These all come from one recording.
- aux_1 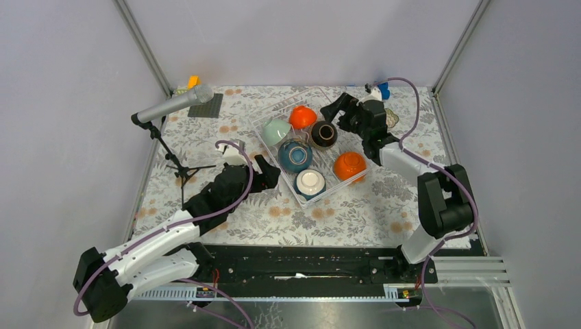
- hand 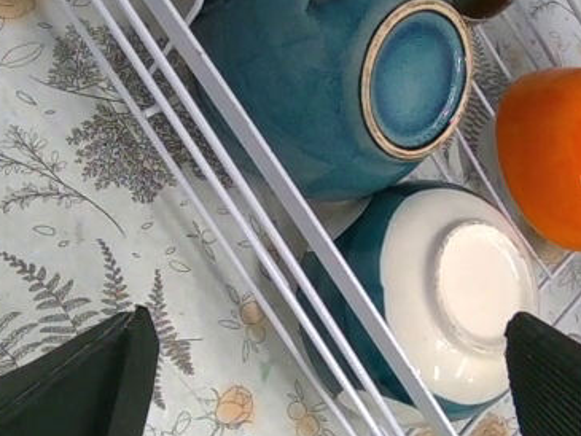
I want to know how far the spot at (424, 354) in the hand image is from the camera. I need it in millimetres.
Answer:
The spot at (424, 354) in the hand image sits about 266 mm away.
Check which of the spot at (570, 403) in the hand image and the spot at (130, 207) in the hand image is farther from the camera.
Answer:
The spot at (130, 207) in the hand image is the farther one.
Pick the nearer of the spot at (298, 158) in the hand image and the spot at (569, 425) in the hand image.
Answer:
The closer one is the spot at (569, 425) in the hand image.
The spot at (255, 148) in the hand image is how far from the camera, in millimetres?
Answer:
Approximately 219 mm.
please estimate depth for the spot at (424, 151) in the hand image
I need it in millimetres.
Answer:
I'd say 267 mm.
